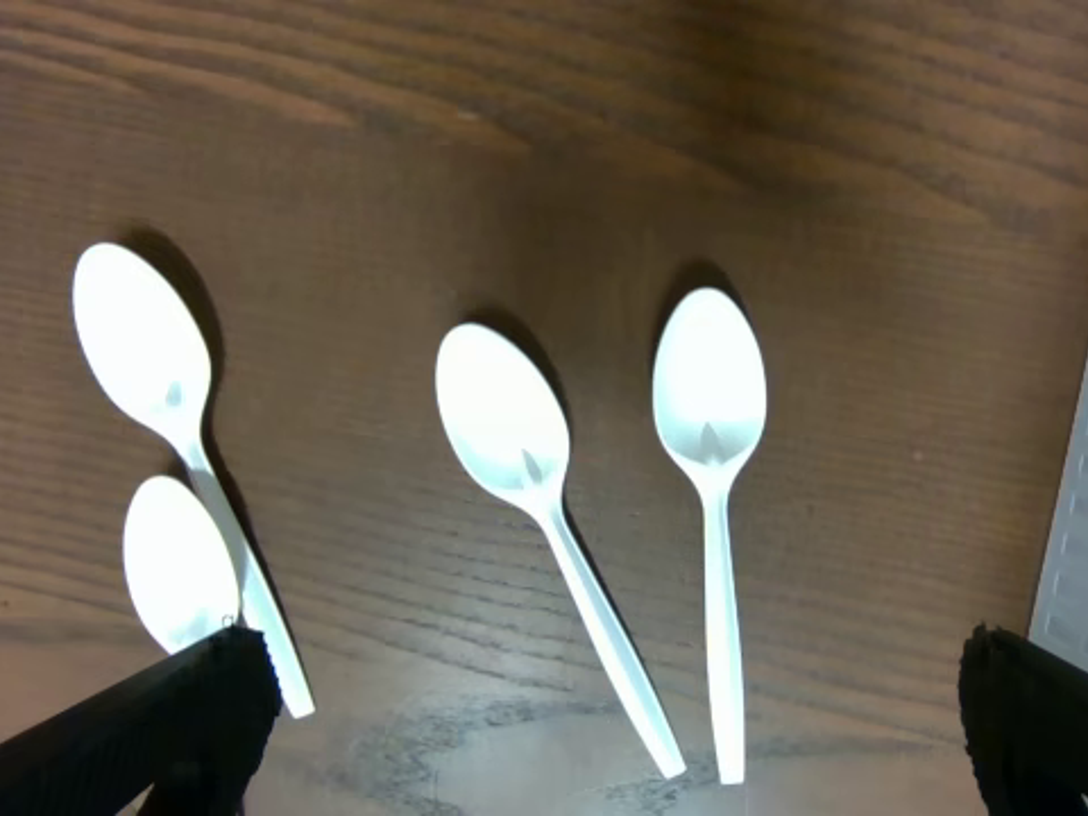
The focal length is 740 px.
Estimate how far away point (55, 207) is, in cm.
24.8
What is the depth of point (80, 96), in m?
0.25
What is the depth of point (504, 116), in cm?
25.1
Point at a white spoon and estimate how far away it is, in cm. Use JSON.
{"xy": [177, 556], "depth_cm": 24.0}
